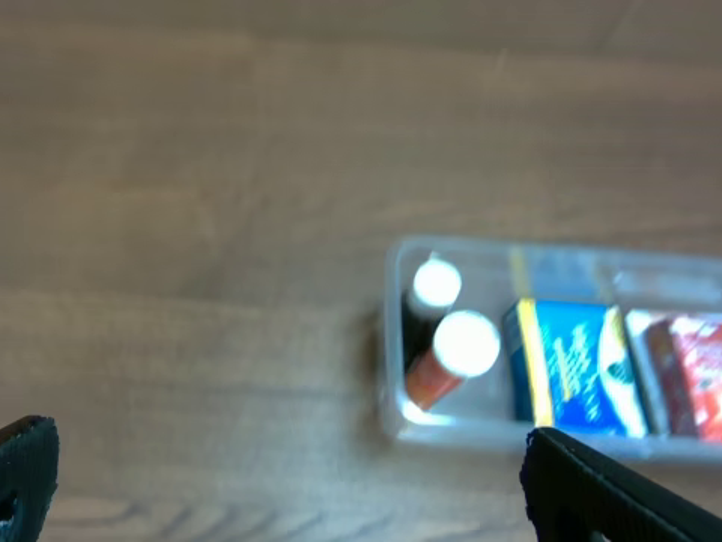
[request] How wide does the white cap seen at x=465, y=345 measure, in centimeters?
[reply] I'd put it at 3.4 centimeters.
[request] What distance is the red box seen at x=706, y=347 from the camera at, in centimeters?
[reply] That's 33.8 centimeters.
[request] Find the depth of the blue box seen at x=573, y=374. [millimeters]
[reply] 367 millimeters, roughly.
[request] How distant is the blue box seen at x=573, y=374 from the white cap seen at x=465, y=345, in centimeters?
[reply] I get 16.1 centimeters.
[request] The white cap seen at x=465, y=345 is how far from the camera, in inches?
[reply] Estimated at 10.4 inches.
